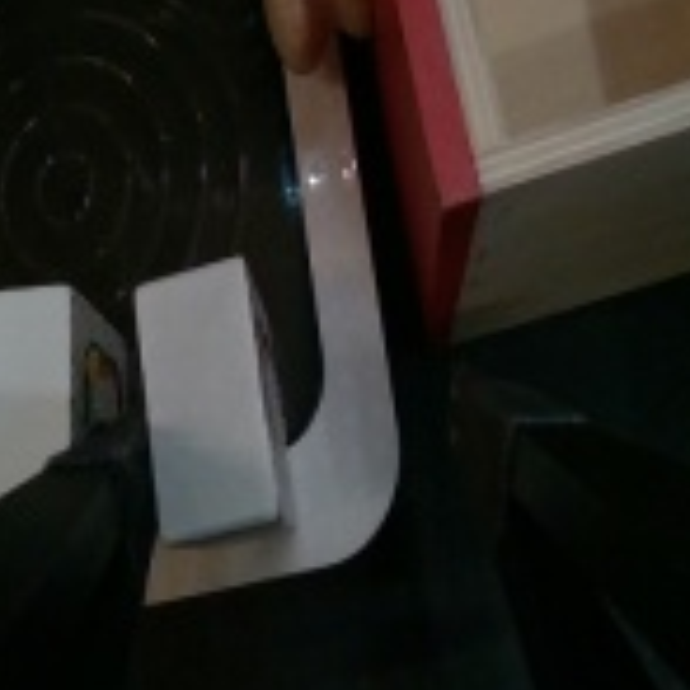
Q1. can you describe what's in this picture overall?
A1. it's a dim, blurry close-up of a dark surface with faint circular rings on it and a pale, flat strip that curves around a corner. two white blocky objects sit at the lower left, and part of a wooden box with a painted side is at the upper right. dark gripper fingers show at the bottom, and what looks like a fingertip is at the top.

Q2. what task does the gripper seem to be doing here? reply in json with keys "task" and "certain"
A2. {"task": "possibly reaching for or moving something near the white blocky objects", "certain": false}

Q3. Find the depth of the surface at [143, 678].
A3. 18.1 centimeters

Q4. Camera-to-stove located at [326, 302] range?
A4. 17.4 centimeters

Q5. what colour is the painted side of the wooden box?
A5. red

